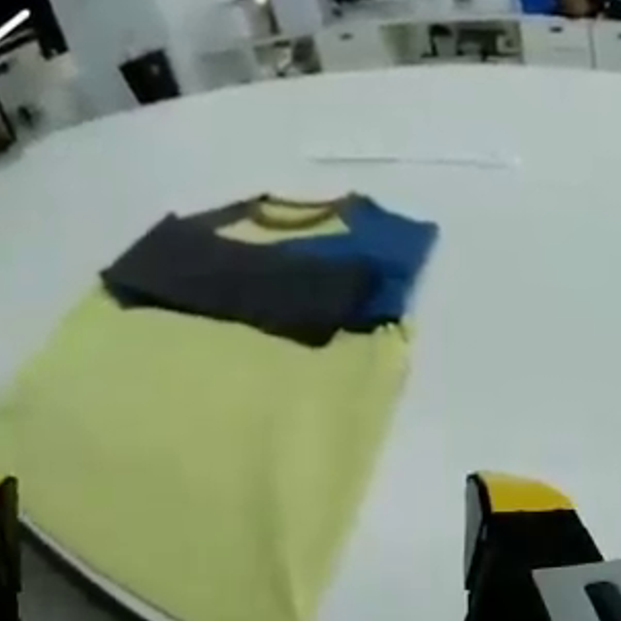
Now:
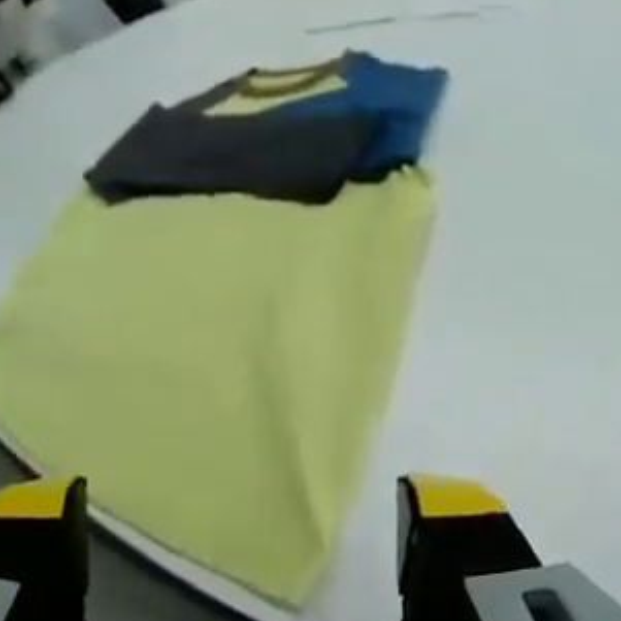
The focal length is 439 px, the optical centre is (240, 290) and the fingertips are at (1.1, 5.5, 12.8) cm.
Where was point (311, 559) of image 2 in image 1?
out of view
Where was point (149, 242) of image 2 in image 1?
[157, 354]
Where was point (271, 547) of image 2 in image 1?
[251, 617]
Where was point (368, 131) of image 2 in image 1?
[363, 283]
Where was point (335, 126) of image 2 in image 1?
[335, 274]
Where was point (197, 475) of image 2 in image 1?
[192, 558]
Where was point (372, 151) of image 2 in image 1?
[364, 305]
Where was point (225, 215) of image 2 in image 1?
[230, 342]
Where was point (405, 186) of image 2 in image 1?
[388, 340]
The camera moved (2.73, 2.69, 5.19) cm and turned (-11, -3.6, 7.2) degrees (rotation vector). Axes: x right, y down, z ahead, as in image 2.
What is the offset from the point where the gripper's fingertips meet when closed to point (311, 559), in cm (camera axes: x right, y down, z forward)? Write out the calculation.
Match in image 1: out of view, so can't triangulate
Depth by eye ~ 14.5 cm
Right of the camera ~ 2.7 cm
Down from the camera ~ 10.4 cm
Offset = (right, down, depth) - fingertips = (2.7, 10.4, 14.5) - (1.1, 5.5, 12.8) = (1.6, 4.9, 1.7) cm
If I closed now, would that point be between the fingertips? no
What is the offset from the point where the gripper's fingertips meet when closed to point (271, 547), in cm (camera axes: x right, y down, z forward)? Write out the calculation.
Match in image 1: (251, 617)
Lens distortion: too large to triangulate
Depth by eye ~ 15.5 cm
Right of the camera ~ 1.2 cm
Down from the camera ~ 10.4 cm
Offset = (right, down, depth) - fingertips = (1.2, 10.4, 15.5) - (1.1, 5.5, 12.8) = (0.1, 4.9, 2.7) cm
If I closed now, would that point be between the fingertips? no
